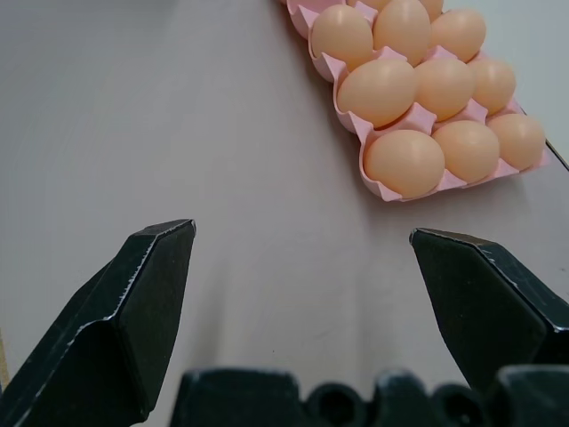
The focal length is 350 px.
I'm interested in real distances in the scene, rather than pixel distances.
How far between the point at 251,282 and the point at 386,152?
0.100 m

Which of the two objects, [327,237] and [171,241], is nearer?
[171,241]

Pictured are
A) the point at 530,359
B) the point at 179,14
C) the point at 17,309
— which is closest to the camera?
the point at 530,359

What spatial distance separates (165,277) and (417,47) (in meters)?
0.230

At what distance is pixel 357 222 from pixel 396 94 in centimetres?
7.6

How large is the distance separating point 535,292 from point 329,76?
0.626ft

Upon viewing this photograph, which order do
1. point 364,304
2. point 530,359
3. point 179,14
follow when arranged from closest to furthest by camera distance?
point 530,359, point 364,304, point 179,14

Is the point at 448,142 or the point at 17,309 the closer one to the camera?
the point at 17,309

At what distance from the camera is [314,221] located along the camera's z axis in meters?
0.195

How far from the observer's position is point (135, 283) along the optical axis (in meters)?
0.062

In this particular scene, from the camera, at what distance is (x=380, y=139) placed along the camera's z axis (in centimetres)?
19.9

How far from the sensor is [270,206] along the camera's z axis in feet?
0.631

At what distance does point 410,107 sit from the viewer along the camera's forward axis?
0.210 metres

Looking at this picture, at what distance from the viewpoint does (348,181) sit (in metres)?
0.217

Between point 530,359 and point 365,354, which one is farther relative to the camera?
point 365,354

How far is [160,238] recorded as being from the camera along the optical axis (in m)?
0.075

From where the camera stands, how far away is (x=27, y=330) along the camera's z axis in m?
0.143

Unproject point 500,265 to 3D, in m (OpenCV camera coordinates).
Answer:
(0.043, 0.010, 0.068)

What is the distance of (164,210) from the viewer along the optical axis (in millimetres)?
178

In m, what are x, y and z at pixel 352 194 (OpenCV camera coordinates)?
(0.043, -0.011, 0.212)

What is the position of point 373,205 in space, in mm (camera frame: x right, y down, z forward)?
(56, -5, 213)

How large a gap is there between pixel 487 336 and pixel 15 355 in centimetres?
16.6
